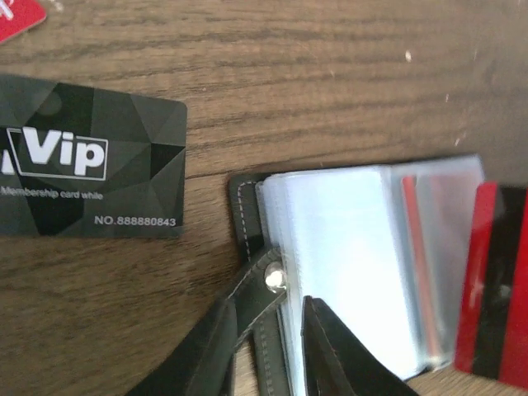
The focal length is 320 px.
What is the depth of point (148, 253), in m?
0.12
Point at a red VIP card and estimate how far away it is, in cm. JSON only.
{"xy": [492, 341], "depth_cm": 13.7}
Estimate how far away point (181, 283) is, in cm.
12.0
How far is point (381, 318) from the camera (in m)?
0.14
